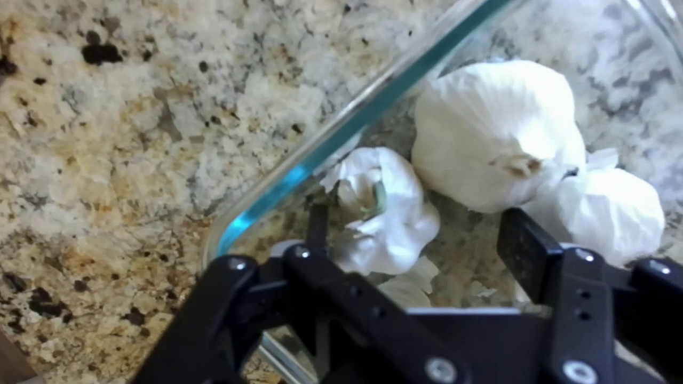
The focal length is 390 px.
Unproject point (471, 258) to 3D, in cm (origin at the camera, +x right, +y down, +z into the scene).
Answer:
(6.2, 3.2, 19.2)

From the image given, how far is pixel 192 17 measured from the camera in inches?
6.56

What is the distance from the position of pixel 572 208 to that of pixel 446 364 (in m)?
0.097

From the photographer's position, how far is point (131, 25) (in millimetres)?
169

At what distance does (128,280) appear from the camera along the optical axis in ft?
0.681

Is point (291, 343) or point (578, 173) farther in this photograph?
point (291, 343)

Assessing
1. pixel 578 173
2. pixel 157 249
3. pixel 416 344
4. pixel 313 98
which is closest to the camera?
pixel 416 344

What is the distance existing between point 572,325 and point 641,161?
13.4 centimetres

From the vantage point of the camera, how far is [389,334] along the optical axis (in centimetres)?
7.8

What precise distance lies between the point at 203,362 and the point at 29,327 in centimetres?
20.9

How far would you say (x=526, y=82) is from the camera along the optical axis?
0.431 ft

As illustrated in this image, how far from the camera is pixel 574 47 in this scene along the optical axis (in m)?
0.164

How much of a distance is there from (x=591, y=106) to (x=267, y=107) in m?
0.142

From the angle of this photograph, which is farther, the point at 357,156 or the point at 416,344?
the point at 357,156

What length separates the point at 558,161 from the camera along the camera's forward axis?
0.456 ft

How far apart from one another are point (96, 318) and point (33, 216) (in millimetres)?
63

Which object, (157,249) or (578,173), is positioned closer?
(578,173)

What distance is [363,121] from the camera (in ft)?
0.578

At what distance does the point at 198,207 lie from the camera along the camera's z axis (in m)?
0.193

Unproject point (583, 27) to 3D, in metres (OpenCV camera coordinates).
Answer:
(0.098, -0.068, 0.161)

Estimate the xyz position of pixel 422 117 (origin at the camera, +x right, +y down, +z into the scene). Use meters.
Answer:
(0.030, -0.029, 0.150)

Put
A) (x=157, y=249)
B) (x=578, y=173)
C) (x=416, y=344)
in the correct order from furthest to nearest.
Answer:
(x=157, y=249) > (x=578, y=173) > (x=416, y=344)
